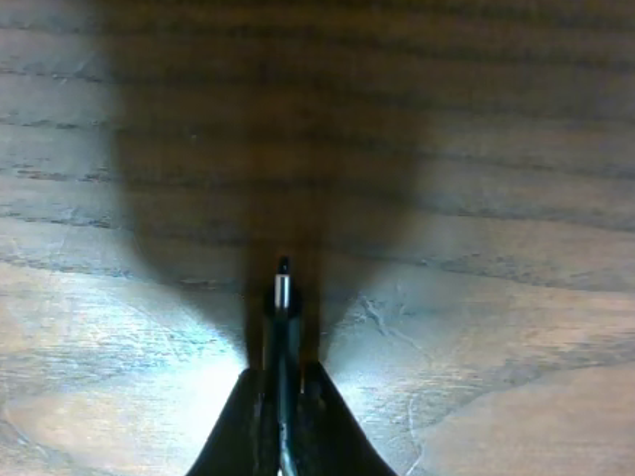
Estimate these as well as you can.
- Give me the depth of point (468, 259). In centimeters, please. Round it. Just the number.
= 9
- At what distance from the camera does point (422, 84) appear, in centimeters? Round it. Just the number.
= 7
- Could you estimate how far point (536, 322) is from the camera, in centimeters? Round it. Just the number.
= 10
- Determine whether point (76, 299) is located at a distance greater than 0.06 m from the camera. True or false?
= True.
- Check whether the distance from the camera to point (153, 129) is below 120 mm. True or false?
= True.
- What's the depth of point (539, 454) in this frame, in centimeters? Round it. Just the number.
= 12
